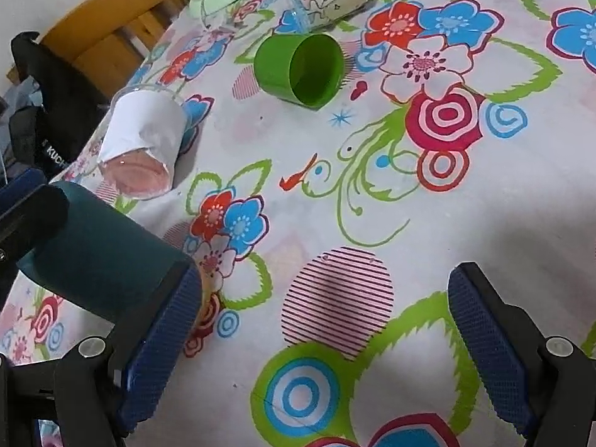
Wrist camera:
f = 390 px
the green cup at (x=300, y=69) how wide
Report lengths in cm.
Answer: about 6.6 cm
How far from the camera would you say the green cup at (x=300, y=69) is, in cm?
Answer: about 27.0 cm
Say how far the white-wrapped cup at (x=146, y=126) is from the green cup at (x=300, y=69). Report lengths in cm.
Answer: about 12.8 cm
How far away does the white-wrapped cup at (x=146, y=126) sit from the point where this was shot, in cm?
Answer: about 28.0 cm
